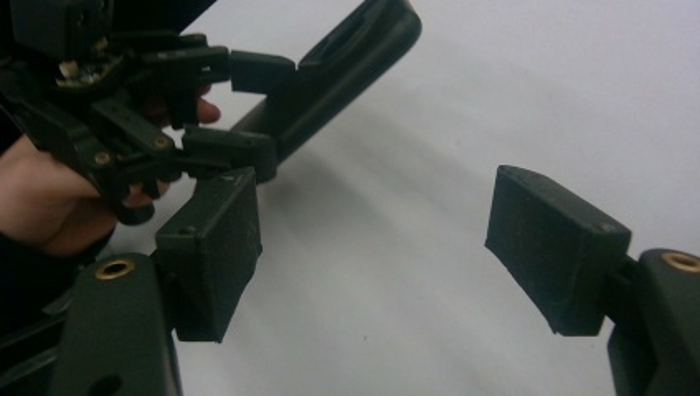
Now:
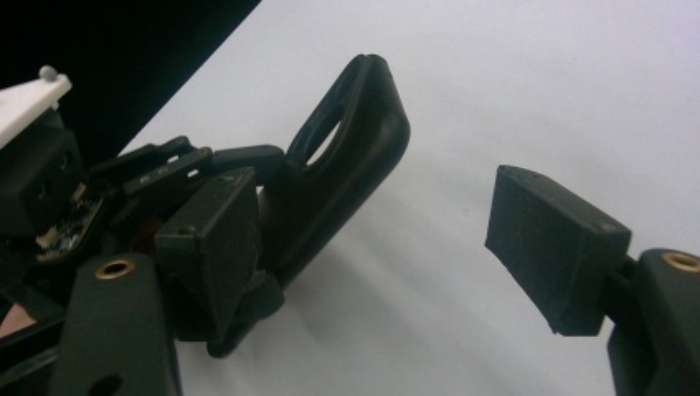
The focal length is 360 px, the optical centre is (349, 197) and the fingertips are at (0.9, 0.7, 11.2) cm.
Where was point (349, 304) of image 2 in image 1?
[333, 207]
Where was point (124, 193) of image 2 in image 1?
[142, 61]
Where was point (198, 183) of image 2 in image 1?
[207, 75]
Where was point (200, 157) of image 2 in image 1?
[217, 52]
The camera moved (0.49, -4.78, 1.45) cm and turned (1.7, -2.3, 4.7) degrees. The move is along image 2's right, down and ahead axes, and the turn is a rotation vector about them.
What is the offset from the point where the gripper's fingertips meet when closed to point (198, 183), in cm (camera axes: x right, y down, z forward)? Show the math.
Match in image 1: (207, 75)
Lens distortion: small
With the camera's turn undone = (207, 75) rotated by (-1.7, 2.3, -4.7) degrees = (216, 100)
Shift in y = 100 - 183 = -83 px
Pixels from centre = 100 - 197 = -97 px
Depth = (focal length * move down - pixels from centre * move ahead) / shift = (360 * (-4.78) - (-97) * 1.45) / (-83) = (-1720.8 - (-140.65)) / (-83) = -1580.15 / (-83) = 19.0 cm
Right of the camera = (x - centre x) * depth / focal length = (198 - 349) * 19.0 / 360 = -8.0 cm
Down from the camera = (y - centre y) * depth / focal length = (183 - 197) * 19.0 / 360 = -0.7 cm
From the fingertips = (right, down, depth) - fingertips = (-8.0, -0.7, 19.0) - (0.9, 0.7, 11.2) = (-8.9, -1.4, 7.8) cm
Between the fingers? no
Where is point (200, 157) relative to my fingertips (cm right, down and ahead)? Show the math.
Match in image 1: (217, 52)
Lens distortion: small
With the camera's turn undone = (217, 52) rotated by (-1.7, 2.3, -4.7) degrees = (224, 77)
Shift in y = 77 - 157 = -80 px
Pixels from centre = 77 - 197 = -120 px
Depth = (focal length * move down - pixels from centre * move ahead) / shift = (360 * (-4.78) - (-120) * 1.45) / (-80) = (-1720.8 - (-174)) / (-80) = -1546.8 / (-80) = 19.3 cm
Right of the camera = (x - centre x) * depth / focal length = (200 - 349) * 19.3 / 360 = -8.0 cm
Down from the camera = (y - centre y) * depth / focal length = (157 - 197) * 19.3 / 360 = -2.1 cm
From the fingertips = (right, down, depth) - fingertips = (-8.0, -2.1, 19.3) - (0.9, 0.7, 11.2) = (-8.9, -2.8, 8.1) cm
Between the fingers? no
